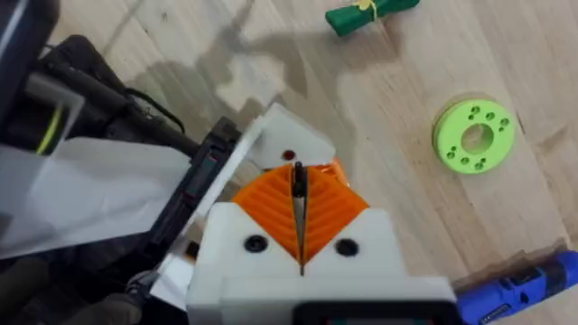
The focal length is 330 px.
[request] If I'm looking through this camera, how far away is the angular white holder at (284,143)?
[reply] 221 mm
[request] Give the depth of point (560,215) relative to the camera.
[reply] 435 mm
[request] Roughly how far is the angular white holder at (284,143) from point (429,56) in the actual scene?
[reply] 247 mm
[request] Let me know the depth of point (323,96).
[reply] 389 mm
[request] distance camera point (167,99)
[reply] 390 mm
